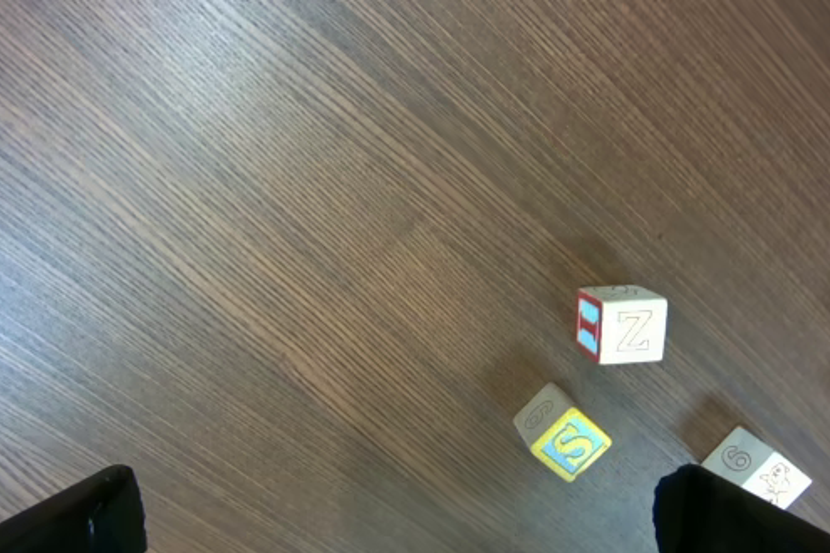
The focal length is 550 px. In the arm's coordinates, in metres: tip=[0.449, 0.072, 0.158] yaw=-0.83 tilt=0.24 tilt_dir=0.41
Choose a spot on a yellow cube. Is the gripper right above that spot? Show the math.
Yellow cube: pixel (567, 439)
Spot straight below the gripper: (377, 293)
Error right in the image ≈ 0.087 m
Error up in the image ≈ -0.063 m
Image right, in the arm's axes = (cos(yaw), sin(yaw)) = (cos(-0.83), sin(-0.83)) = (0.675, -0.738)
Image up, in the arm's axes = (-sin(yaw), cos(yaw)) = (0.738, 0.675)
Move = error right * image right + error up * image up = 0.087 * (0.675, -0.738) + (-0.063) * (0.738, 0.675) = (0.012, -0.107) m
Target = tip + move = (0.449, 0.072) + (0.012, -0.107) = (0.461, -0.035) m
Length of the move = sqrt(0.012^2 + (-0.107)^2) = 0.108 m
Lined up (within 0.02 m)? 0.108 >= 0.02, so no
